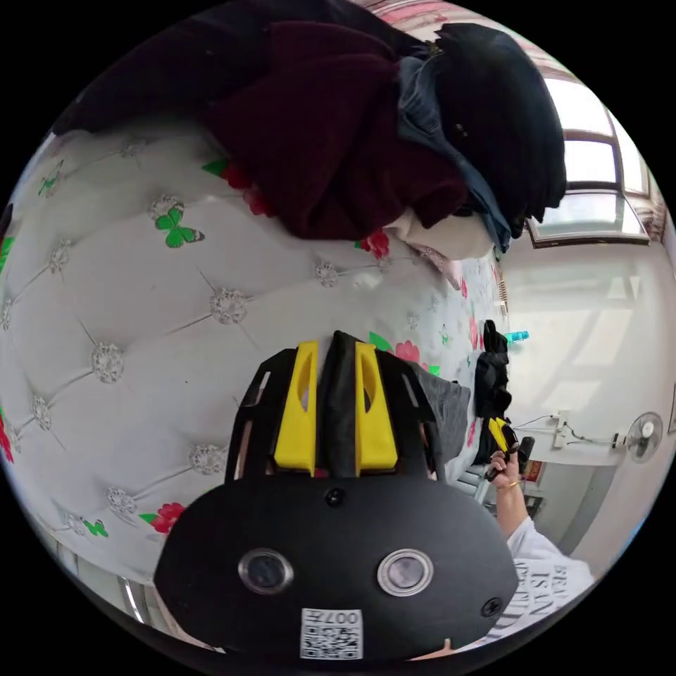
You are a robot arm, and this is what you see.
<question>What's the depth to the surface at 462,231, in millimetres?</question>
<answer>I'd estimate 289 millimetres.</answer>
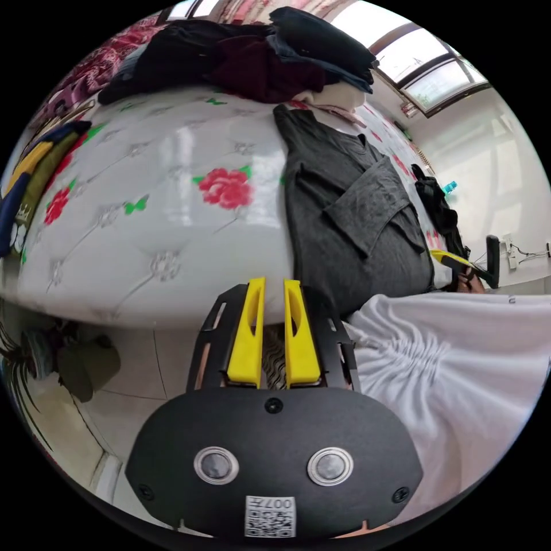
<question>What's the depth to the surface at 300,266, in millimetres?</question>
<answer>I'd estimate 209 millimetres.</answer>
